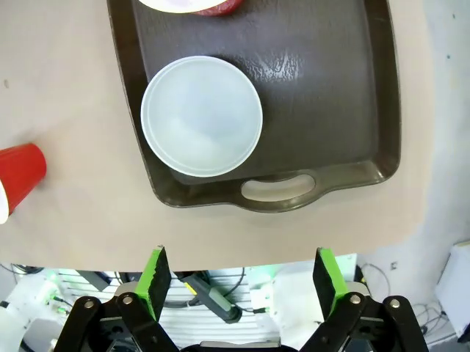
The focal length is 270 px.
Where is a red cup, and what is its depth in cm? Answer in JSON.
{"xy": [22, 161], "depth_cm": 27.9}
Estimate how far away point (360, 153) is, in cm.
29.0
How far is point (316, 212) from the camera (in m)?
0.328
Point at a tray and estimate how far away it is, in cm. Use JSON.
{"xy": [317, 58], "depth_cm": 24.9}
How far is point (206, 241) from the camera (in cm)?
36.1
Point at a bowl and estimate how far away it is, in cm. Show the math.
Location: (201, 111)
Endpoints: (201, 56), (201, 177)
Size in pixels = 177 - 56 = 121 px
Real size ≈ 11.4 cm
Distance from the camera = focal length * real size / size in pixels = 270 * 11.4 / 121 = 25.4 cm
